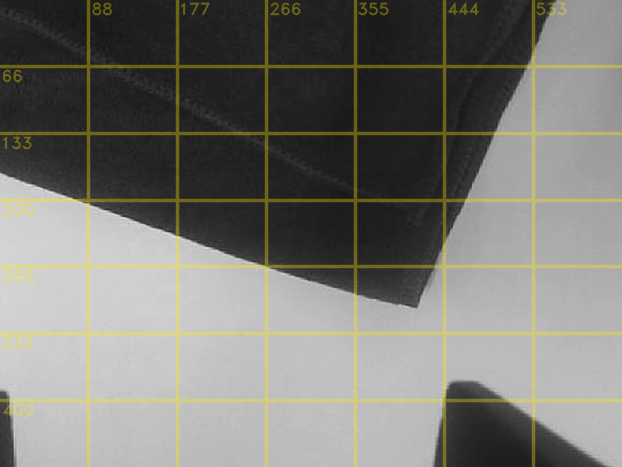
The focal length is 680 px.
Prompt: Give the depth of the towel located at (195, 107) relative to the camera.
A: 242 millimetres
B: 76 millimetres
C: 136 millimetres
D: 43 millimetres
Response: A

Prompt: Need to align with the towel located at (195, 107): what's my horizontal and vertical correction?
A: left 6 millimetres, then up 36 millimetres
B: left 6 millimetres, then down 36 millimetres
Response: A

